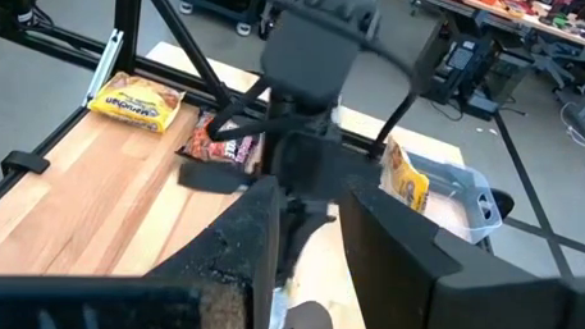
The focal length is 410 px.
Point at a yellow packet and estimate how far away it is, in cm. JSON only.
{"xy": [132, 99], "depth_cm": 72.9}
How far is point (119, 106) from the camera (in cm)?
70.7
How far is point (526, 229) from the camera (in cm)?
213.3
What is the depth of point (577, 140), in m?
3.120
